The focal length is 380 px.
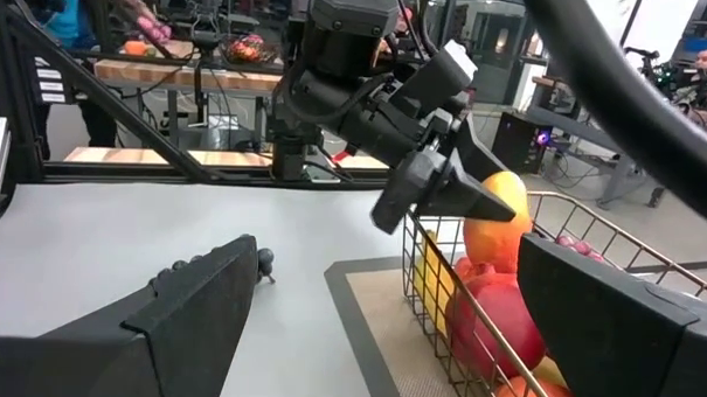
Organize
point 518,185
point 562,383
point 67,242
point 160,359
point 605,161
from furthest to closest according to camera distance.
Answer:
point 605,161 → point 67,242 → point 518,185 → point 562,383 → point 160,359

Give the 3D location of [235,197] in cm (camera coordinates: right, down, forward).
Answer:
(-17.6, -0.1, 57.3)

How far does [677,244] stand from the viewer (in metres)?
2.50

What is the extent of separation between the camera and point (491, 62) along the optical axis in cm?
467.8

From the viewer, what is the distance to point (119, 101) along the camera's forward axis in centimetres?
50.5

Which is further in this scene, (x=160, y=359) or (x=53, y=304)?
(x=53, y=304)

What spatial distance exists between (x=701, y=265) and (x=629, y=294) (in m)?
3.07

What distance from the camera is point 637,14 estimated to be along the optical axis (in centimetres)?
336.7

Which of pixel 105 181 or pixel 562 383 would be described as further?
pixel 105 181

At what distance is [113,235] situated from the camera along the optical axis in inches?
17.89

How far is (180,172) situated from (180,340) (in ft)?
1.81

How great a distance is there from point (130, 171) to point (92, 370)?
0.62m

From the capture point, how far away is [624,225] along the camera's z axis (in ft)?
8.72

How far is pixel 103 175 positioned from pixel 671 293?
0.66 m

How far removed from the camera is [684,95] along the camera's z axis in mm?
2848

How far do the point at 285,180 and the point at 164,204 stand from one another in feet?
0.61

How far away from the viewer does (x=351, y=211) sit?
1.936 feet

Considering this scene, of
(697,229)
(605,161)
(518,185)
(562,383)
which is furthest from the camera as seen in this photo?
(605,161)

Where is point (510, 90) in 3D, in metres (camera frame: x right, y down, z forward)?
(1.977, -1.363, 4.723)

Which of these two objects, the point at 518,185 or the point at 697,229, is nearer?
the point at 518,185

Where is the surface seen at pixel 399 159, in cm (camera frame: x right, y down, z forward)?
(3.7, -3.2, 30.8)

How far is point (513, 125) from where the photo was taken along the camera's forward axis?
3356 mm

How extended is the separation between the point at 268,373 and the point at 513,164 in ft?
11.34
